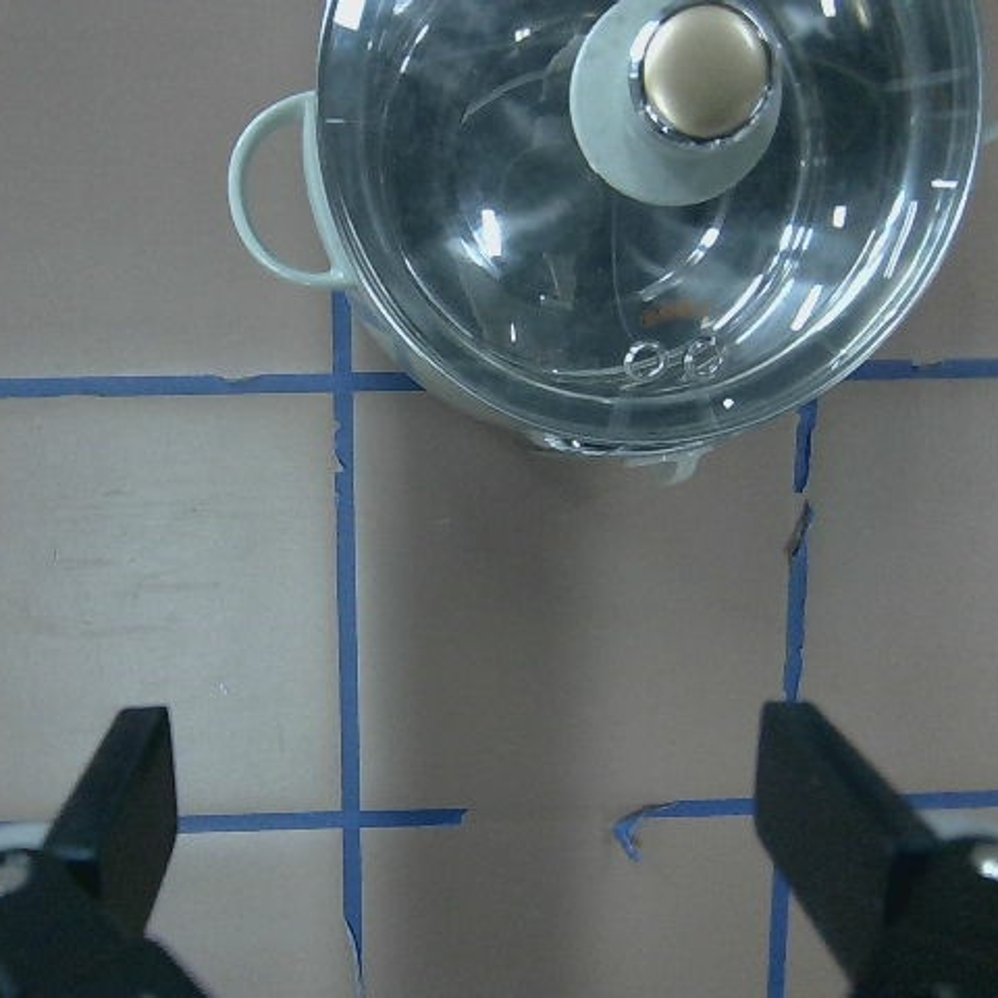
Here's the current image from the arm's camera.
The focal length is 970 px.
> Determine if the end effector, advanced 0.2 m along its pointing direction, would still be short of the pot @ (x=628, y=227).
yep
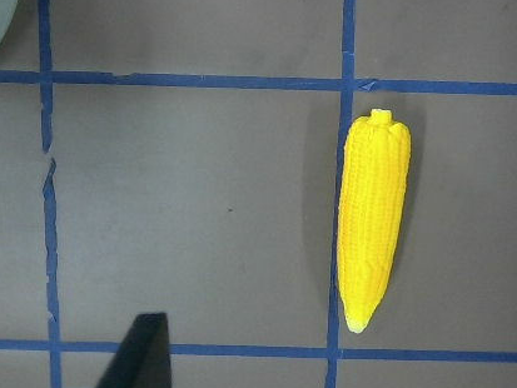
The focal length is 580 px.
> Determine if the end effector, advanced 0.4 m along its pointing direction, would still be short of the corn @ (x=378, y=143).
nope
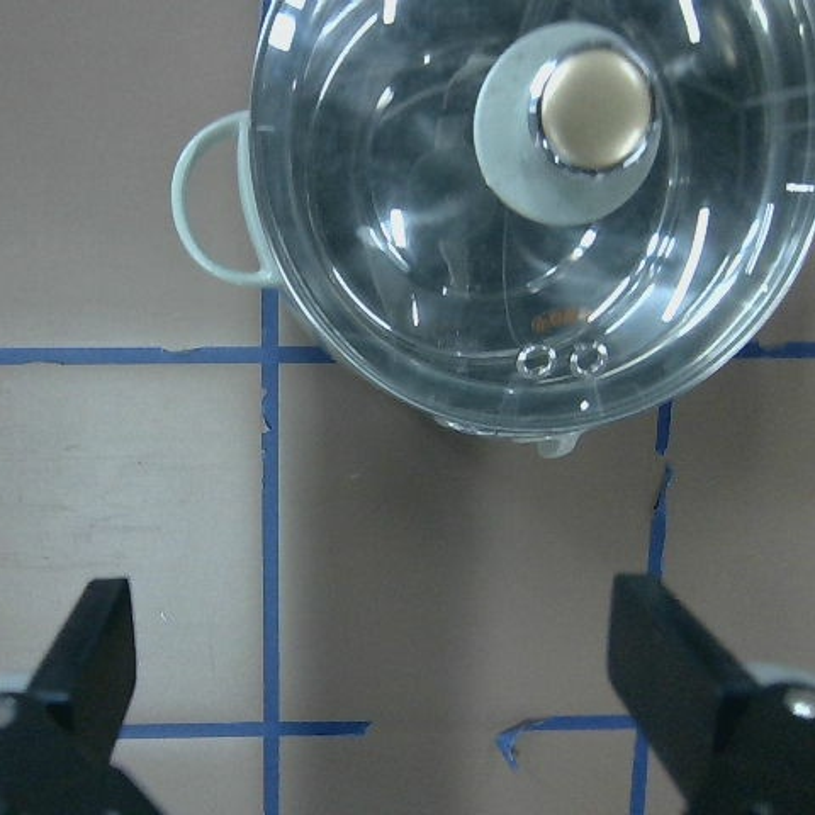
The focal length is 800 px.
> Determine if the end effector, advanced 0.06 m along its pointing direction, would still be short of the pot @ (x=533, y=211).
yep
